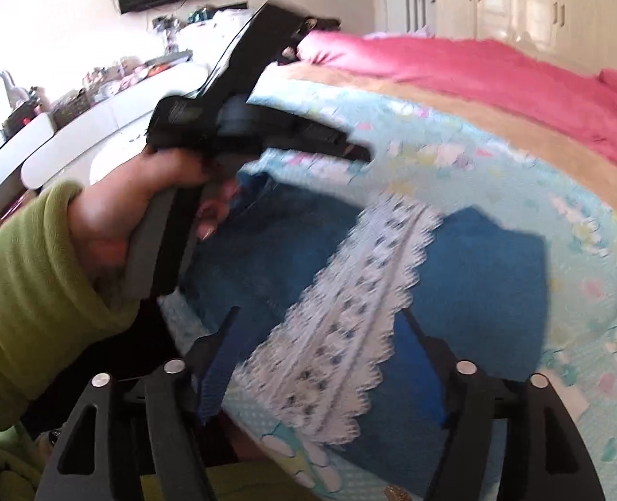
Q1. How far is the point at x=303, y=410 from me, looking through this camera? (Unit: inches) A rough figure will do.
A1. ~6in

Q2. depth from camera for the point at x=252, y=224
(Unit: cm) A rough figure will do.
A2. ~25cm

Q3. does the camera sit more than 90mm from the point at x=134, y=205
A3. Yes

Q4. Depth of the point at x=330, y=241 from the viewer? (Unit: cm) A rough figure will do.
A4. ~24cm

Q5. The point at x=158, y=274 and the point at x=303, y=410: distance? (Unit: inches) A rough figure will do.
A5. ~5in

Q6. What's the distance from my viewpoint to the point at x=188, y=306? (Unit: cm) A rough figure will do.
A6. ~23cm

